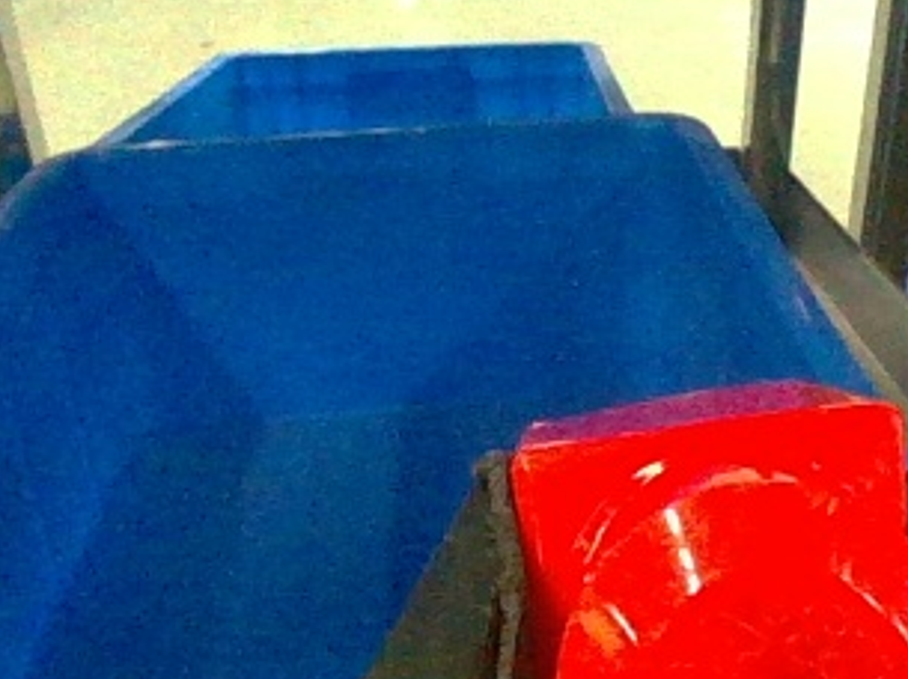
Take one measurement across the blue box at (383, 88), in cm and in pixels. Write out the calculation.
Actual size ≈ 35.0 cm
Endpoints: (156, 101), (611, 76)
Size in the image = √((611 - 156)² + (101 - 76)²) = 456 px
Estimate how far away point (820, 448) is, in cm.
8.7
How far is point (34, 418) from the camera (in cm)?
51.7
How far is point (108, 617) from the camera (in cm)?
52.8
